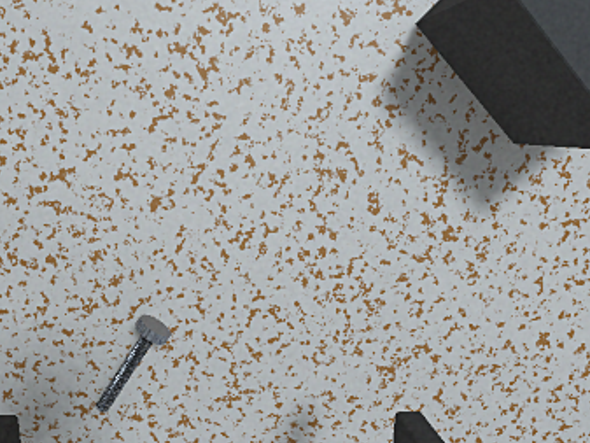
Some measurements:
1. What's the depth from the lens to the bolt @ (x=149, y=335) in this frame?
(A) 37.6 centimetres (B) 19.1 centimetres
B
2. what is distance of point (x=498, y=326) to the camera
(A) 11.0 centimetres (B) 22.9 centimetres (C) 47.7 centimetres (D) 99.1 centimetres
B
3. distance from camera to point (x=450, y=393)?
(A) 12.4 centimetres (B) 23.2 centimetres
B
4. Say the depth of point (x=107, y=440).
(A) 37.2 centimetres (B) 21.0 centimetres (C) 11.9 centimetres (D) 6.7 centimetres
B
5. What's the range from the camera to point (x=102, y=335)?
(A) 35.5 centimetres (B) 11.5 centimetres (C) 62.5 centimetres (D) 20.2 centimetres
D
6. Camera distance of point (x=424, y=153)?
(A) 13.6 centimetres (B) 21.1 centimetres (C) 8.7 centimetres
B
